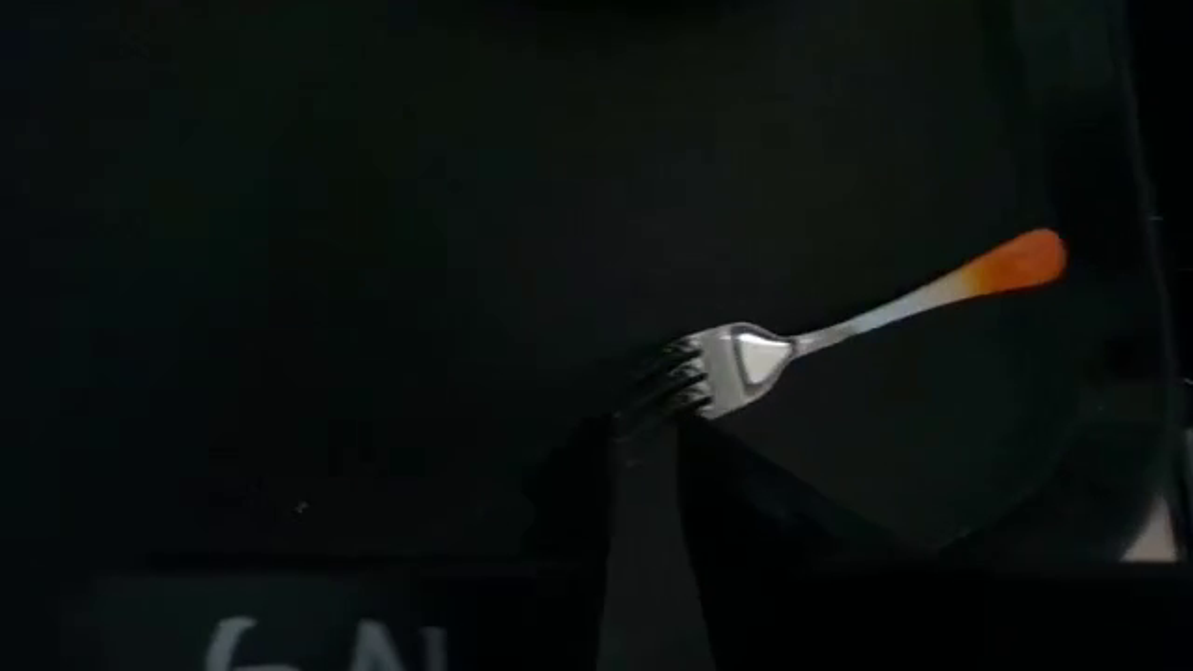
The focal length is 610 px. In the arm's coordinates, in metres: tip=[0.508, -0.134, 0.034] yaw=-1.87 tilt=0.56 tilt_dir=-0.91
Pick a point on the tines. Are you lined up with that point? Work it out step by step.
Tines: at (681, 381)
Going straight down, the gripper lands at: (600, 437)
Offset right in the image ~ 0.020 m
Offset up in the image ~ 0.013 m
Image right, in the arm's axes = (cos(yaw), sin(yaw)) = (cos(-1.87), sin(-1.87)) = (-0.295, -0.956)
Image up, in the arm's axes = (-sin(yaw), cos(yaw)) = (0.956, -0.295)
Move = offset right * image right + offset up * image up = 0.020 * (-0.295, -0.956) + 0.013 * (0.956, -0.295) = (0.007, -0.023) m
New position = tip + move = (0.508, -0.134) + (0.007, -0.023) = (0.515, -0.157) m
Length of the move = sqrt(0.007**2 + (-0.023)**2) = 0.024 m
Lined up (within 0.02 m)? 0.024 >= 0.02, so no
